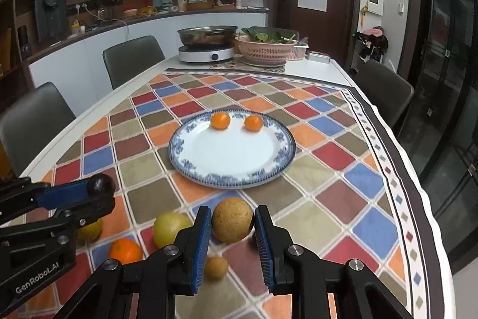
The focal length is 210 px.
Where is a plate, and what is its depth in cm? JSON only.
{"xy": [276, 170], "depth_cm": 29.2}
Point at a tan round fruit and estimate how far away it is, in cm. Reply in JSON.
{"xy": [232, 220], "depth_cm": 11.3}
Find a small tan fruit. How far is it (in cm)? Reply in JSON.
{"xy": [216, 266], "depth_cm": 18.1}
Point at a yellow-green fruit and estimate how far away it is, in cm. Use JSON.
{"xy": [170, 227], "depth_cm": 19.6}
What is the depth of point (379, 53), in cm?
142.0
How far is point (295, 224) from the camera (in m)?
0.240
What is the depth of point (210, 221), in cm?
11.7
